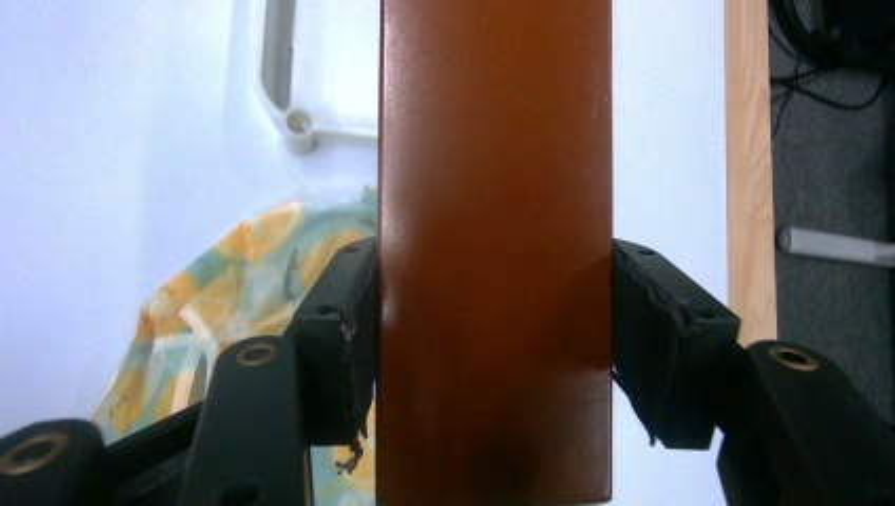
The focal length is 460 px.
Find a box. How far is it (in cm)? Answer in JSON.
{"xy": [497, 254], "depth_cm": 8.9}
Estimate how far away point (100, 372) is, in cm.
23.4
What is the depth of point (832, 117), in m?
1.30
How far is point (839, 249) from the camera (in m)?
1.27
